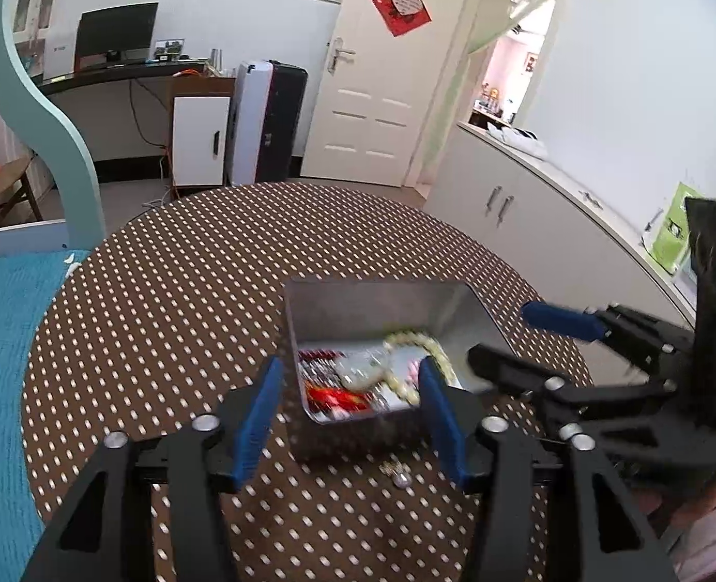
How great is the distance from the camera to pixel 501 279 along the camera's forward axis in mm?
400

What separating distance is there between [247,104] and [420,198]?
5.024ft

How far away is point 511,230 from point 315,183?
1.51m

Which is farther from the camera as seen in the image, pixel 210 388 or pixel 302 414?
pixel 210 388

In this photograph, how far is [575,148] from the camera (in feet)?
3.69

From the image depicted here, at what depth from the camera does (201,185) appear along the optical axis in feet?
4.61

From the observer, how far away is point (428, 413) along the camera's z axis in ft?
0.33

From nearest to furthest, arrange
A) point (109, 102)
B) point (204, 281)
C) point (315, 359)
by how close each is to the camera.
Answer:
point (315, 359), point (204, 281), point (109, 102)

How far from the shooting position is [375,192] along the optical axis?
2.27 m

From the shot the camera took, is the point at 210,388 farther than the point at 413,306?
No

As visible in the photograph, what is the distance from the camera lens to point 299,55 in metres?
1.58

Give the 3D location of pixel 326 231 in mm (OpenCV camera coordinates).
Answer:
(-37, -70, 371)

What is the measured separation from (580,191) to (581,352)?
0.59 metres

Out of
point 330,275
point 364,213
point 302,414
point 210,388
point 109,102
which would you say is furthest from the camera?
point 109,102

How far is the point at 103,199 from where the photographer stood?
1.43m

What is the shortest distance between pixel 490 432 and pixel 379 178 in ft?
8.12

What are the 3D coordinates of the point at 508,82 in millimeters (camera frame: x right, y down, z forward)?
(2286, -3082, 3599)

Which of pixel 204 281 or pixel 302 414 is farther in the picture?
pixel 204 281

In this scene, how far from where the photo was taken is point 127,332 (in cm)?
19.8

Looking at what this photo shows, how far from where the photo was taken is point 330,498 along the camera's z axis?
161 millimetres

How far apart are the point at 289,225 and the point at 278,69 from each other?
1.40 m

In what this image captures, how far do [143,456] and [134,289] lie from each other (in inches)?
8.88

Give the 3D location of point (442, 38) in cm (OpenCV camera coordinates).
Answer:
(61.0, -176.9, 165.4)
